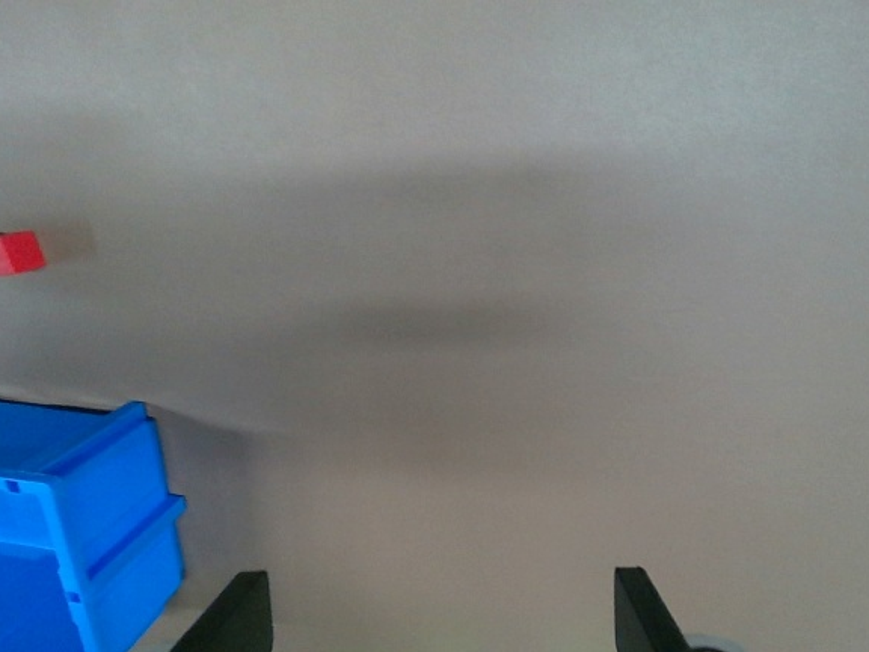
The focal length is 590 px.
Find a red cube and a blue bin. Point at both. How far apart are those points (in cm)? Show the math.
Red cube: at (17, 248), depth ~ 55.3 cm
Blue bin: at (88, 544), depth ~ 53.9 cm
Offset in the image plane ~ 28.9 cm
Depth offset = 55.3 - 53.9 = 1.4 cm
Straight-line distance = sqrt(offset in the image plane**2 + depth offset**2) = sqrt(28.9**2 + 1.4**2) = 28.9 cm
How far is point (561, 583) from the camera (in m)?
0.61
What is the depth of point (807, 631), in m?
0.58
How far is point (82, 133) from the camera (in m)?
0.52
